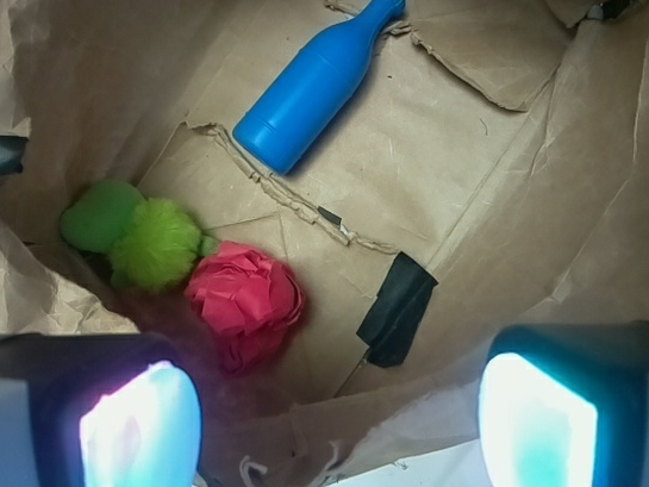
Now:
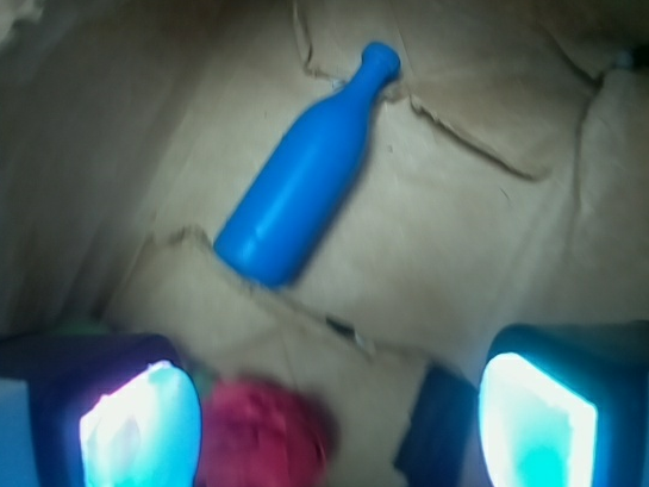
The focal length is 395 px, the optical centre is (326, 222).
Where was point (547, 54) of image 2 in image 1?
[536, 7]
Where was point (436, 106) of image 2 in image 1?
[432, 42]
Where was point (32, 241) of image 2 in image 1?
[90, 111]
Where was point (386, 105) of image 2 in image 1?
[390, 39]
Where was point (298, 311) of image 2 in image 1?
[296, 201]
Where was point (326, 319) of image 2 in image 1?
[318, 210]
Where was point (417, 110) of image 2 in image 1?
[415, 44]
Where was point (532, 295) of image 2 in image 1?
[494, 210]
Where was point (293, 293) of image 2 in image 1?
[293, 184]
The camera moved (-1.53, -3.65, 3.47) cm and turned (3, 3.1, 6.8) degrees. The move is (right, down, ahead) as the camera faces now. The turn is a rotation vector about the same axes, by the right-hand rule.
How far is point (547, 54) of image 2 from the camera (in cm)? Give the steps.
In image 1: (536, 7)
Lens distortion: too large to triangulate
Depth by eye ≈ 17.3 cm
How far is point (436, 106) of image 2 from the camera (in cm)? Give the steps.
In image 1: (432, 42)
Lens distortion: small
Corrected for the turn = (432, 42) rotated by (-3, -3.1, -6.8) degrees = (387, 59)
Parallax in x = 387 - 436 = -49 px
Pixels from centre = 387 - 326 = 61 px
Depth = (focal length · move right - pixels from centre · move ahead) / parallax = (395 · (-1.53) - 61 · 3.47) / (-49) = (-604.35 - 211.67) / (-49) = -816.02 / (-49) = 16.7 cm
